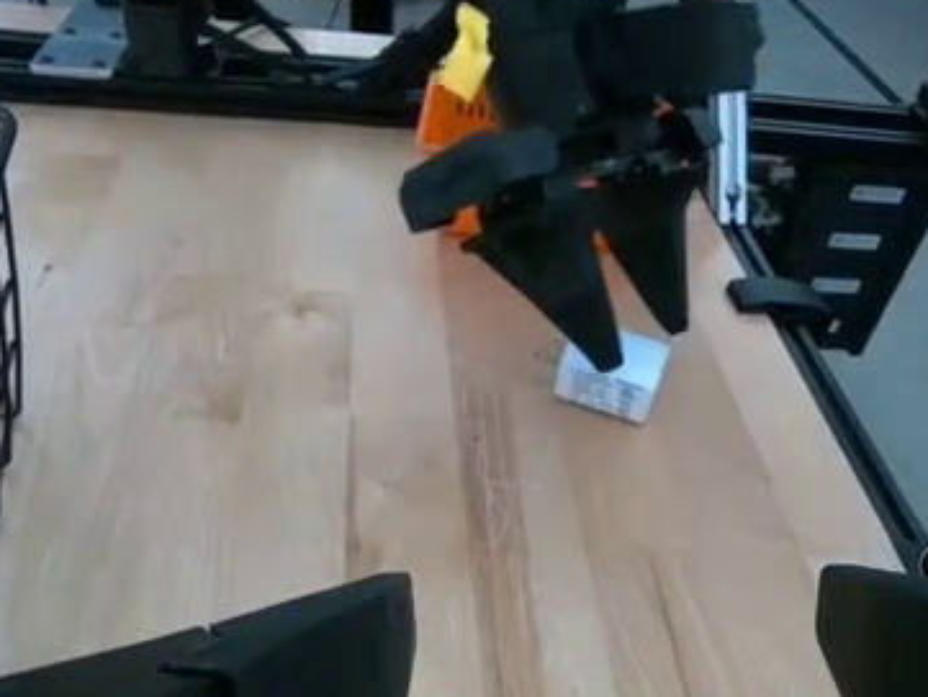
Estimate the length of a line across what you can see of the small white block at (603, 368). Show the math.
True size ≈ 4.7 cm
Edges: (561, 356), (660, 386)
Apparent size = √((660 − 561)² + (386 − 356)²) = 103 px
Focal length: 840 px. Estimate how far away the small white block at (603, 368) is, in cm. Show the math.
Distance = focal length × true size / apparent size = 840 × 4.7 / 103 = 38.3 cm
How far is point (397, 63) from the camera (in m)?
0.564
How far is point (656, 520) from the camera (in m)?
0.353
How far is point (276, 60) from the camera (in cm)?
58.3
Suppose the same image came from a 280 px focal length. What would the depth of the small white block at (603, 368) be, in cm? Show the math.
Distance = focal length × true size / apparent size = 280 × 4.7 / 103 = 12.8 cm
